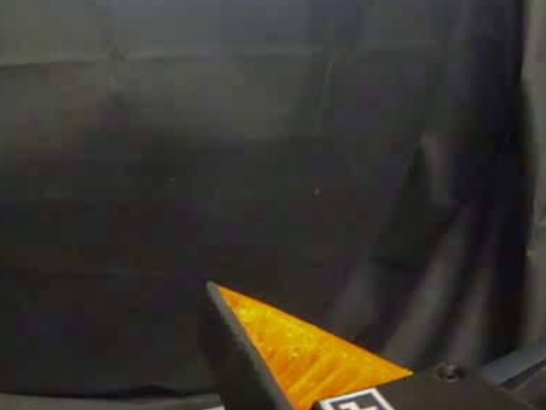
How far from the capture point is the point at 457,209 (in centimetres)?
97.3

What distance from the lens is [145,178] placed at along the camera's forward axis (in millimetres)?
676

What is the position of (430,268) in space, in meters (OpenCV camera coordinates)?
(0.379, 0.179, 1.048)

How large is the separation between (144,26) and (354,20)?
321mm

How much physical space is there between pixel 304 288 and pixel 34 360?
575mm

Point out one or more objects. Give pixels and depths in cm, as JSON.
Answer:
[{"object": "black cloth wall", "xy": [84, 125], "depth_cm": 60.3}]

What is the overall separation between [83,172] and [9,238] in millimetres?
187

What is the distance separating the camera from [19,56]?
526mm

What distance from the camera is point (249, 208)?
769 millimetres

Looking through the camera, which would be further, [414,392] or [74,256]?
[74,256]

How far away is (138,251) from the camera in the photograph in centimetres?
74.7

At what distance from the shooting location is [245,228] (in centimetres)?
79.1

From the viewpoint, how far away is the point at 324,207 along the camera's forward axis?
0.834 m

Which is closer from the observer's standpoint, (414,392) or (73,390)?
(414,392)

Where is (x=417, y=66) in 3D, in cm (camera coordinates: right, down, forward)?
(26.4, -24.8, 75.1)

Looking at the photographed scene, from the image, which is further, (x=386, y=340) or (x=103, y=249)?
(x=386, y=340)

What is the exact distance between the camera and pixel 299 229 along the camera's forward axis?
0.841 m

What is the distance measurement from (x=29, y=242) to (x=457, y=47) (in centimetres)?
84.0
